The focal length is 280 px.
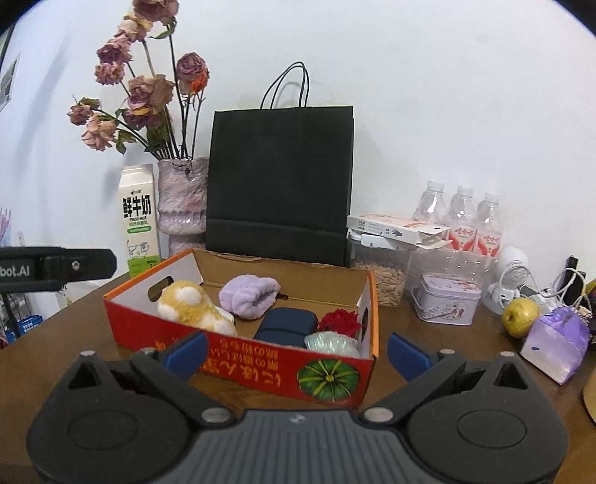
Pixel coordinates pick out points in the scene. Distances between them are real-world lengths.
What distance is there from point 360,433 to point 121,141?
1.858ft

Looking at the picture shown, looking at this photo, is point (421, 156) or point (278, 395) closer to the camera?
point (278, 395)

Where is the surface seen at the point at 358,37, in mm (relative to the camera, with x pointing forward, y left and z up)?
(394, -117, 457)

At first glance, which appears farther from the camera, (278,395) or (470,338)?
(470,338)

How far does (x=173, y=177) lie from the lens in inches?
17.56

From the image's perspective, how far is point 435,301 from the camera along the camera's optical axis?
1.315 feet

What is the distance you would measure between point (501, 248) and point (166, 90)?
68.0cm

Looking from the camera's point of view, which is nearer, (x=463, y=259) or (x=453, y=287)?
(x=453, y=287)

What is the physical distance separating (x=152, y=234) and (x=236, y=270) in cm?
19.1

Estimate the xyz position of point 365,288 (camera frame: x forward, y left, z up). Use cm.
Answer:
(41.2, -10.0, -3.1)

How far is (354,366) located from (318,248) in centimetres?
24.3

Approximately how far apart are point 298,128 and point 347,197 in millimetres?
133

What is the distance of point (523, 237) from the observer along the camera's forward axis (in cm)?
44.3

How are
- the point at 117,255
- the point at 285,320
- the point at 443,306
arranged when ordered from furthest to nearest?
the point at 117,255, the point at 443,306, the point at 285,320

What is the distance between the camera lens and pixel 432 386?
6.6 centimetres

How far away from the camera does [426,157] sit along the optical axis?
45.3 cm

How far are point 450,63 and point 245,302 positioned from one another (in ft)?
1.911

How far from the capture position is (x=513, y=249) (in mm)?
425

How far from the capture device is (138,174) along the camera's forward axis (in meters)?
0.452

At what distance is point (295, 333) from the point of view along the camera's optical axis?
32.7 cm

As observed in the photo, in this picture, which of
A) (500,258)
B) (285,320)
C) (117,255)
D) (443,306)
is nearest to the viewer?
(285,320)

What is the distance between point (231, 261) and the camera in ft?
1.554

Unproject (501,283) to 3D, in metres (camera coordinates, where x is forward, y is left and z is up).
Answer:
(0.436, -0.395, -0.029)
